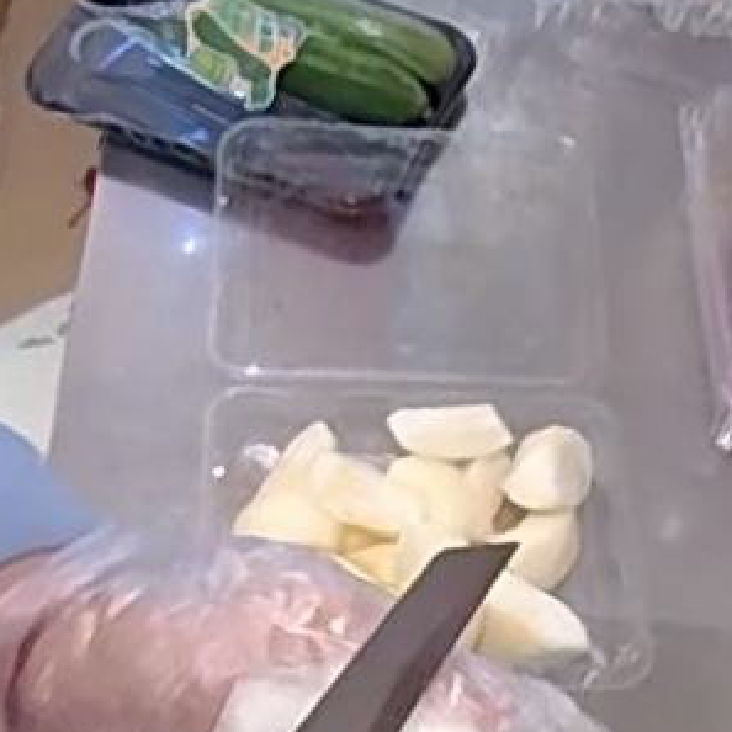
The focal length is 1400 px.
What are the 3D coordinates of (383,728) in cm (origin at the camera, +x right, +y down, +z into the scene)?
(0.3, 7.3, 28.1)

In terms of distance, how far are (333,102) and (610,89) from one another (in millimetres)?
159

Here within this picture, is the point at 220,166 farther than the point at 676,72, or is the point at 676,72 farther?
the point at 676,72

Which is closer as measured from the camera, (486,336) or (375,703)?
(375,703)

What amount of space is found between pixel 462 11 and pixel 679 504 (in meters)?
0.296

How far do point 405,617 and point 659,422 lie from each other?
38.4 centimetres

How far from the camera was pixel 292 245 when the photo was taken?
67.5cm

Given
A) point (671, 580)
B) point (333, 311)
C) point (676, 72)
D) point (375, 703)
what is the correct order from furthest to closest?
point (676, 72)
point (333, 311)
point (671, 580)
point (375, 703)

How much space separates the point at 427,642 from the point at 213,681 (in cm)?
4.4

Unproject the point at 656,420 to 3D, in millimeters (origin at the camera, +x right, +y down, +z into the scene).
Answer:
(131, 25, 636)

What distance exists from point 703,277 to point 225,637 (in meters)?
0.396

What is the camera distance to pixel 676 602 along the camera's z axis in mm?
590

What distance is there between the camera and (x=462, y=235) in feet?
2.289

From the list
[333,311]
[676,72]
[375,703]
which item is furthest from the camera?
[676,72]

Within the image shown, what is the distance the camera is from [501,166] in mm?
695

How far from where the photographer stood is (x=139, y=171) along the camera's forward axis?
2.271 feet

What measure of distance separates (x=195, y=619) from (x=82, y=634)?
24 mm

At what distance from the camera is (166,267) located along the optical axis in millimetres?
680

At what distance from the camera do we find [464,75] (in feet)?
2.345

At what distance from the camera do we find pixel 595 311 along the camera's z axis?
2.086ft

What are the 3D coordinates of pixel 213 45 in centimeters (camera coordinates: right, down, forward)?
(-7.6, -15.9, 68.9)

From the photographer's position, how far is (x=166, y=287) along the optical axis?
2.208 ft

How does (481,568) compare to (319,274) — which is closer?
(481,568)
